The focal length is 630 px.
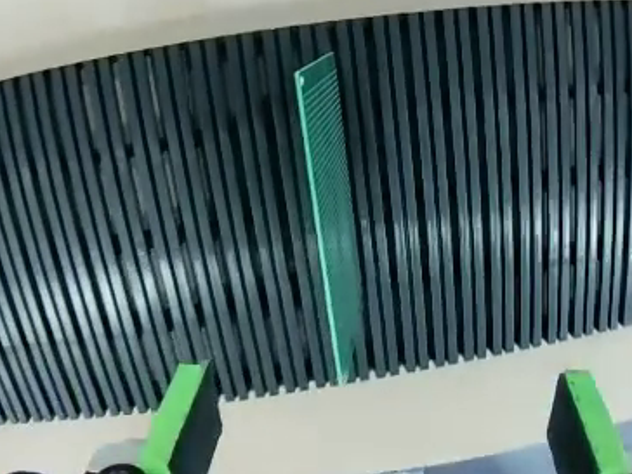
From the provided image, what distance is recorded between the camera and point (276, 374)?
1.029 feet

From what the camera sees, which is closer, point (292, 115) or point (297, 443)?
point (292, 115)

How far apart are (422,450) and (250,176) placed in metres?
0.202

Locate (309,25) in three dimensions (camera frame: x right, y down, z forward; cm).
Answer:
(-0.4, -9.0, 25.6)

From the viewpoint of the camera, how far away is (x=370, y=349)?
12.44 inches

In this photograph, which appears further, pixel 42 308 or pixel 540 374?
pixel 540 374

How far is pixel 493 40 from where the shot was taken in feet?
0.861

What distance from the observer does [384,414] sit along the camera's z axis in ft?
1.140

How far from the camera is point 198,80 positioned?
25.9 centimetres

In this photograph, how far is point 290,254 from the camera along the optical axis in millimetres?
294

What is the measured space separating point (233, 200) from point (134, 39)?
0.089m

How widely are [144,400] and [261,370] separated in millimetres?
66

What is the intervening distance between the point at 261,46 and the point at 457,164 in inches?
4.09

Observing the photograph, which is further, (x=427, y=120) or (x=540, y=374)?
(x=540, y=374)

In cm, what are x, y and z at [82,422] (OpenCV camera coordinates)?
(-13.6, 10.8, 33.4)

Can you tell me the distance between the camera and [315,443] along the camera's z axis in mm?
352

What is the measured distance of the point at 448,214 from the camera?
290 mm

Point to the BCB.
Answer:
(327, 219)
